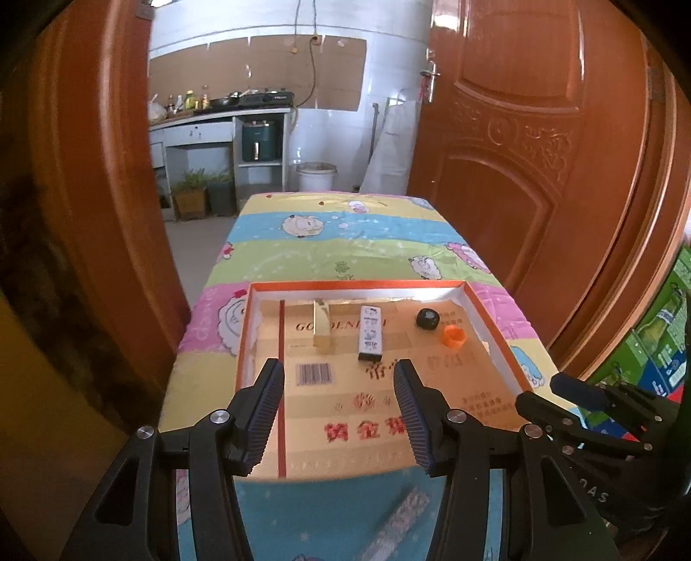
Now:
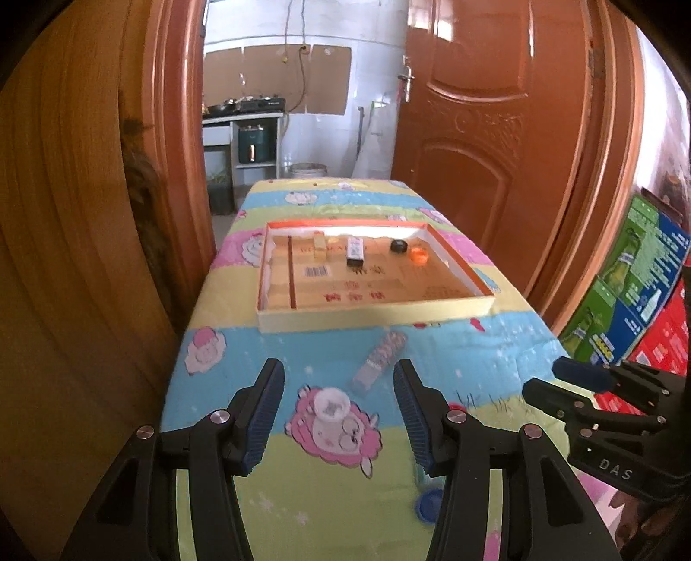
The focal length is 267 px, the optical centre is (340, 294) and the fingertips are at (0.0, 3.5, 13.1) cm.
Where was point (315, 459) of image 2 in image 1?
out of view
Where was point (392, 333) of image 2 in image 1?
[413, 495]
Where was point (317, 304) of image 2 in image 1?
[314, 449]
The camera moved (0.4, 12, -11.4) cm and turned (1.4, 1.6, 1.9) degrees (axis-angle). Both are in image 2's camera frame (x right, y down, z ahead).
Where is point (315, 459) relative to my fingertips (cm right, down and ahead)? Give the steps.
In image 1: out of view, so can't triangulate
Estimated depth ~ 18.2 cm
Right of the camera ~ -2.0 cm
Down from the camera ~ 13.1 cm
From the fingertips = (right, down, depth) - fingertips = (-2.0, 13.1, 18.2) - (0.0, 3.5, 13.1) = (-2.0, 9.6, 5.1) cm
Is that point where the fingertips would close? no
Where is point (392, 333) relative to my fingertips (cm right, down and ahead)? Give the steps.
In image 1: (413, 495)
Lens distortion: too large to triangulate
Estimated depth ~ 27.2 cm
Right of the camera = (x - centre x) * depth / focal length = (392 - 340) * 27.2 / 267 = 5.3 cm
Down from the camera = (y - centre y) * depth / focal length = (333 - 294) * 27.2 / 267 = 4.0 cm
From the fingertips = (right, down, depth) - fingertips = (5.3, 4.0, 27.2) - (0.0, 3.5, 13.1) = (5.3, 0.5, 14.1) cm
Is that point where the fingertips would close? no
